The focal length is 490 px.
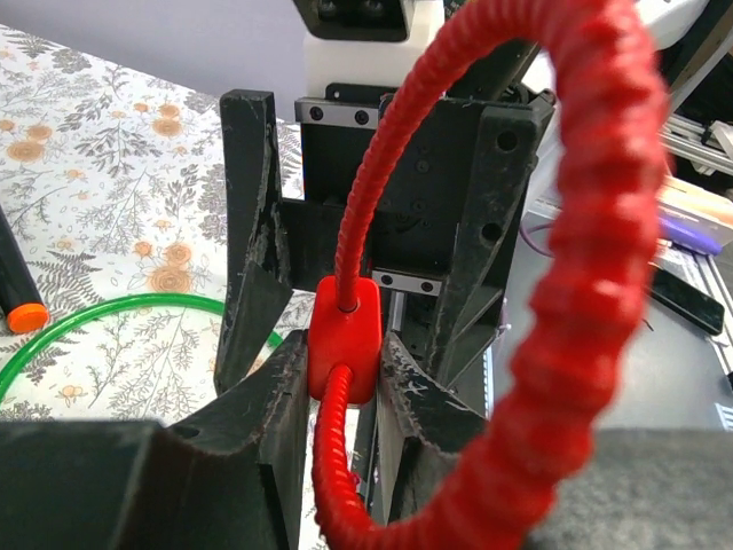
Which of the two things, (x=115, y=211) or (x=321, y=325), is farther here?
(x=115, y=211)

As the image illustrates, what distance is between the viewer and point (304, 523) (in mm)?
423

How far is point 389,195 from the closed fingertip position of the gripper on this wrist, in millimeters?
82

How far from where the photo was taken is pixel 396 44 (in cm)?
19.2

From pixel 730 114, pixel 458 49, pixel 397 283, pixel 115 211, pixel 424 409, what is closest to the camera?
pixel 458 49

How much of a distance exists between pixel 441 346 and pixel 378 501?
13.01 inches

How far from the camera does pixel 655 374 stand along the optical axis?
0.680m

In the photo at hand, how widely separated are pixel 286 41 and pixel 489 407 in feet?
1.936

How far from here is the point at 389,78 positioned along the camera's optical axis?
0.659 ft

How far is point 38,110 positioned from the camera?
642 mm

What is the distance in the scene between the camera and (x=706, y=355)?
0.737m

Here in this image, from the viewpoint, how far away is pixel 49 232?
53.0 centimetres

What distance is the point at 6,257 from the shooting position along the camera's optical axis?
1.507ft

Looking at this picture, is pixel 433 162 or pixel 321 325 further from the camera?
pixel 433 162

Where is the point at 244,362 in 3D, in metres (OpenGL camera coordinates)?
(-0.050, -0.036, -0.199)

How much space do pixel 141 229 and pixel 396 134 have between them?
1.812 feet

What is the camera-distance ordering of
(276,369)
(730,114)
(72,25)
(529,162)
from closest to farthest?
1. (276,369)
2. (529,162)
3. (72,25)
4. (730,114)

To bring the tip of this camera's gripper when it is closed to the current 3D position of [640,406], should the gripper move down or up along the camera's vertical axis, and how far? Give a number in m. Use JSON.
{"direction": "down", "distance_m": 0.147}

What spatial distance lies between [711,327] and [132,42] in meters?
1.005

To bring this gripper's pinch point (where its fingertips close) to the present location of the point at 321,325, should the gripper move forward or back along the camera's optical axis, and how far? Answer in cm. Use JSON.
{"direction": "back", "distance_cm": 2.3}

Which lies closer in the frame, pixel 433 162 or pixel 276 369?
pixel 276 369

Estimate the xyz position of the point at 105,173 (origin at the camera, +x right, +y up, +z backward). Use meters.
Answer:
(-0.328, 0.128, -0.607)

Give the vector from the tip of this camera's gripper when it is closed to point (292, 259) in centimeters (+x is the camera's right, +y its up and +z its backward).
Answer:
(-2.9, 2.8, -9.1)

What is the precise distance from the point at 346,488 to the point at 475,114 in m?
0.147

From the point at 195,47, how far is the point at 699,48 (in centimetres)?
66.3

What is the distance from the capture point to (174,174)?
644mm

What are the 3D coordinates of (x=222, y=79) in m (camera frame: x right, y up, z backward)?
(-0.233, 0.316, -0.789)
